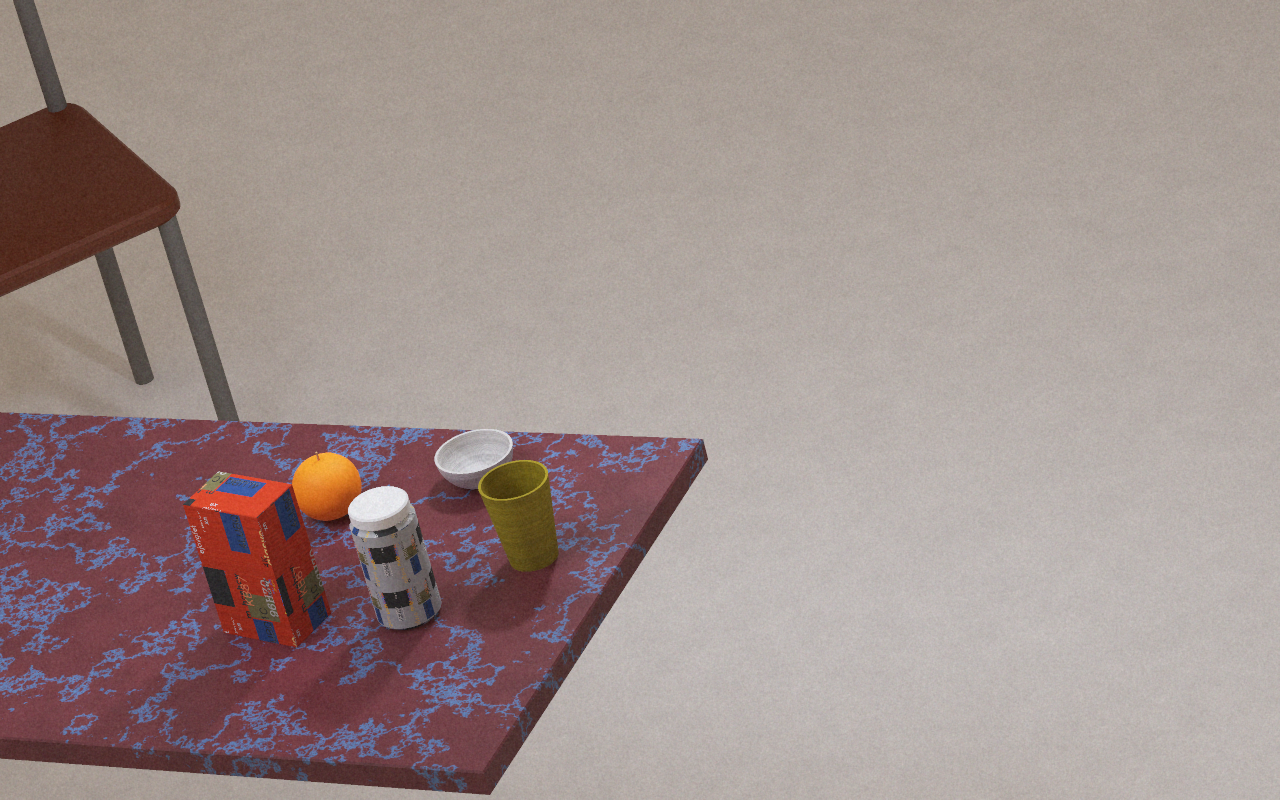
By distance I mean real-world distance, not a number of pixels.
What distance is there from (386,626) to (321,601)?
0.275 feet

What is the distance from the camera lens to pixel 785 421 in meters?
6.602

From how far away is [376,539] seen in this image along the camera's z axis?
496.5 centimetres

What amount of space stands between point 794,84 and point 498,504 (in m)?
2.502

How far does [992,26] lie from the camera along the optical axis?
7.441 meters

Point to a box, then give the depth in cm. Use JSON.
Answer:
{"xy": [257, 558], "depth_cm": 499.9}

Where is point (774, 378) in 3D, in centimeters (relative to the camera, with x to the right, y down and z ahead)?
(18.6, -3.0, 670.4)

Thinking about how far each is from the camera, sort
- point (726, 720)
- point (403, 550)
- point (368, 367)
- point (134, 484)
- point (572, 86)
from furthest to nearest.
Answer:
point (572, 86) > point (368, 367) > point (726, 720) > point (134, 484) > point (403, 550)

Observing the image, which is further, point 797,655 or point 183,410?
point 183,410

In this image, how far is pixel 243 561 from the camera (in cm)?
501.5

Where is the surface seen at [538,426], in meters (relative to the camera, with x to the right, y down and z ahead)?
(-0.141, 0.037, 6.733)

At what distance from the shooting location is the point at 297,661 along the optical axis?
16.486 ft

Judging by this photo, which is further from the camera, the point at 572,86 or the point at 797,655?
the point at 572,86

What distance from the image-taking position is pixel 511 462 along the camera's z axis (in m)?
5.075

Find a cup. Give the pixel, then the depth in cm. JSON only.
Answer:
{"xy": [522, 513], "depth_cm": 502.5}

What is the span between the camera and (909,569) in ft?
20.445

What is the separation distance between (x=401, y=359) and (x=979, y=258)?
842 millimetres

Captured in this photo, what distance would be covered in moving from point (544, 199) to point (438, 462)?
2084 mm

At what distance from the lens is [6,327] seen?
7.315 metres
